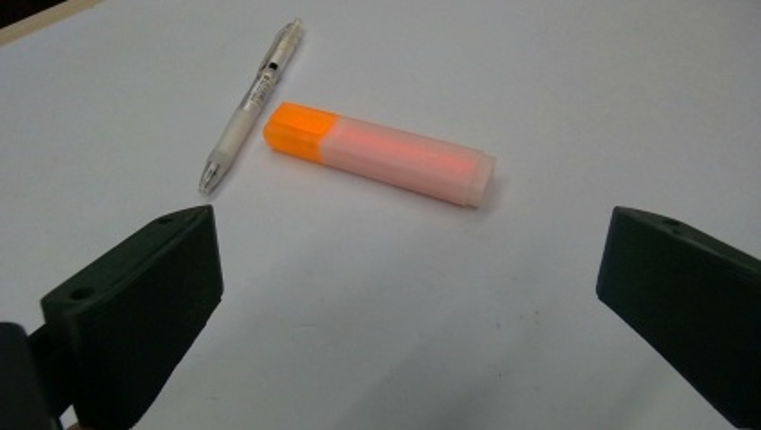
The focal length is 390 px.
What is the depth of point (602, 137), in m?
0.189
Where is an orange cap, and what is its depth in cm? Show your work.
Location: (300, 124)
Edges: (291, 155), (305, 108)
Span in the image = √((305 − 291)² + (155 − 108)²) = 49 px
Actual span ≈ 2.5 cm
Distance from the camera = focal length × actual span / span in the image = 390 × 2.5 / 49 = 19.9 cm
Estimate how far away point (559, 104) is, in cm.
20.5
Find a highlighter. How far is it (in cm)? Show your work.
Location: (440, 169)
Edges: (369, 178), (384, 128)
Span in the image = √((384 − 369)² + (178 − 128)²) = 52 px
Actual span ≈ 2.5 cm
Distance from the camera = focal length × actual span / span in the image = 390 × 2.5 / 52 = 18.8 cm
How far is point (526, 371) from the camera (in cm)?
13.6
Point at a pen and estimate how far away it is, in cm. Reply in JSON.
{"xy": [223, 154], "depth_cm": 20.6}
